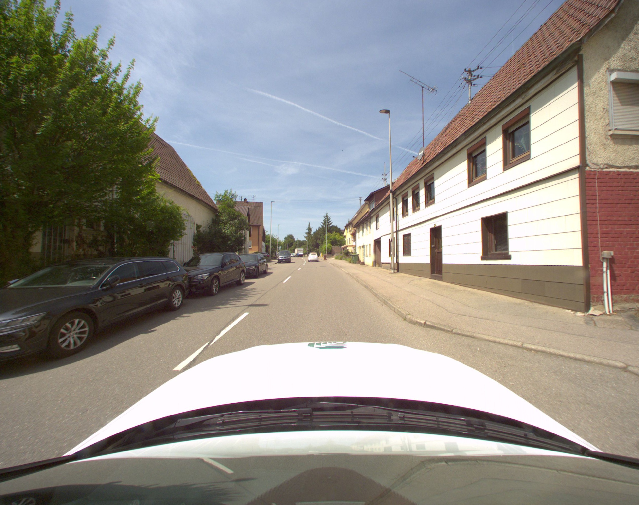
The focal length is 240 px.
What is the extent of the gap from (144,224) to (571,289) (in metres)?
13.5

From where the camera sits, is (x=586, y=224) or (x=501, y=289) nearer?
(x=586, y=224)

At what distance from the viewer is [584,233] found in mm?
4770

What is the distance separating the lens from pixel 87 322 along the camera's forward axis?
153 inches

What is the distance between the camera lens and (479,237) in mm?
7685

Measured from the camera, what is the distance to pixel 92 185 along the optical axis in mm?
6080

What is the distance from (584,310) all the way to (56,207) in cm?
1262

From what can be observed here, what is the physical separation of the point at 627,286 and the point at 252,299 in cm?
902

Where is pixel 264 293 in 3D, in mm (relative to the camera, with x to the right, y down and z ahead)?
(-2251, 1579, 8983)

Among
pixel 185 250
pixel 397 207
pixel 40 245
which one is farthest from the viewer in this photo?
pixel 185 250

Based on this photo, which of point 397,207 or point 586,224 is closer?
point 586,224

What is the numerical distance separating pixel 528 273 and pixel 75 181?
39.5ft

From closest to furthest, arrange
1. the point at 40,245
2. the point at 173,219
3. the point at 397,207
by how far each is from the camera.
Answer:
the point at 40,245
the point at 173,219
the point at 397,207

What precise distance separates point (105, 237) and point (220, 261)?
4.80 m

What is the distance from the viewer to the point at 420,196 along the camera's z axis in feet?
39.0

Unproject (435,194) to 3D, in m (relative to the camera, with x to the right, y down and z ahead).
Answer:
(4.88, -2.42, 10.43)

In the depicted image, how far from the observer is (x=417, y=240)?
1213cm

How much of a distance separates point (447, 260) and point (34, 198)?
12.4 metres

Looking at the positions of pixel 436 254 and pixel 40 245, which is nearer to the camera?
pixel 40 245

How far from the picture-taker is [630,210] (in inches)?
192

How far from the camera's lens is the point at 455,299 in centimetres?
656

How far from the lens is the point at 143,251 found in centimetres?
1015

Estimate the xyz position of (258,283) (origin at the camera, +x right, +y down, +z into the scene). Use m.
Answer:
(-3.23, 1.58, 11.76)
